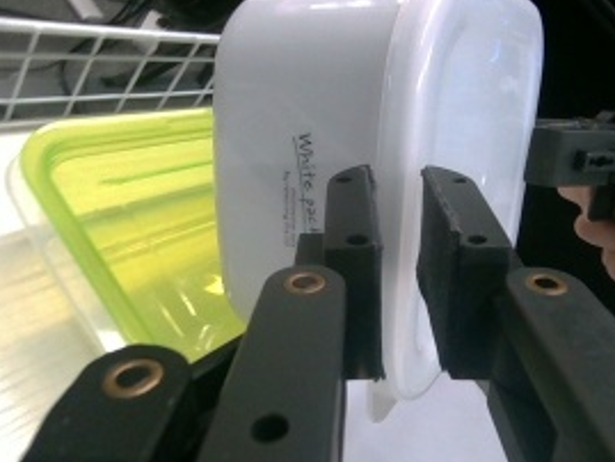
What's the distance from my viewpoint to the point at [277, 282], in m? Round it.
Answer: ~0.08 metres
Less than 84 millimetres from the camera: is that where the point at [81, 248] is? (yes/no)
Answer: no
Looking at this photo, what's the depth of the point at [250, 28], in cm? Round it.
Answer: ~16 centimetres
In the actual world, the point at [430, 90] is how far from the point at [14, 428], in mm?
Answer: ~163 millimetres
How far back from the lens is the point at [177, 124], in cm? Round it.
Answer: ~21 centimetres
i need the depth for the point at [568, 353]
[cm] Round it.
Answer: ~6 centimetres
